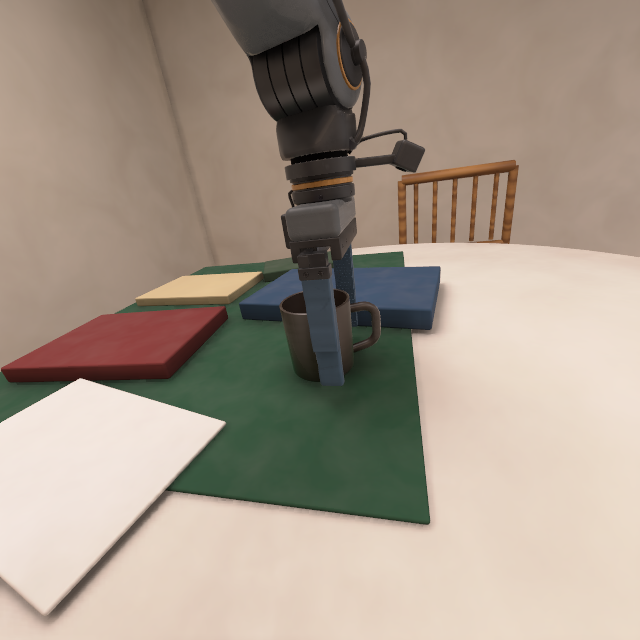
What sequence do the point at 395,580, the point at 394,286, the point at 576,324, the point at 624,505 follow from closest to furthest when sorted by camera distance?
the point at 395,580 < the point at 624,505 < the point at 576,324 < the point at 394,286

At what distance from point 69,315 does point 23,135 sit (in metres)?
0.822

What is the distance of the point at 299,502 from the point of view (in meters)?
0.235

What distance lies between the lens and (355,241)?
7.982 ft

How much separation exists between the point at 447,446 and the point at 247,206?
100.48 inches

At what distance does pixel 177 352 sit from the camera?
441 mm

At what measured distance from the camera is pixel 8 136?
1.323 m

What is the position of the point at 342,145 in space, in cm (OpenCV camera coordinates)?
(2.0, -15.3, 26.9)

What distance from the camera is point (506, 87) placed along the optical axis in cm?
185.0

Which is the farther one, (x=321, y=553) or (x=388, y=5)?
(x=388, y=5)

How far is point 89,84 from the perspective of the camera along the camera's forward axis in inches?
66.25

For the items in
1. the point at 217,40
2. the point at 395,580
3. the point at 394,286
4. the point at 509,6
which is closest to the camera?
the point at 395,580

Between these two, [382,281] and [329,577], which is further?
[382,281]

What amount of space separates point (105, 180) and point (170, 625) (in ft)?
7.143

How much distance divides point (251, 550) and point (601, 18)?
2761 millimetres

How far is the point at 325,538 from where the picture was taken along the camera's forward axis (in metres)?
0.214

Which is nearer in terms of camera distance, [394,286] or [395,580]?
[395,580]

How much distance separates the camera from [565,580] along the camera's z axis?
0.176m

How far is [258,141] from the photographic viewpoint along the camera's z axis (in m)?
2.272

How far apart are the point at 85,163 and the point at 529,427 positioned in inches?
86.60

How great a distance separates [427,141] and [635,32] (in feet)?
3.629

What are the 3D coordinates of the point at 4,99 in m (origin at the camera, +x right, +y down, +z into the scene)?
(-1.344, -0.939, 1.313)

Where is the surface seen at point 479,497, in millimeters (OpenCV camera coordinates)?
(117, 130, 226)
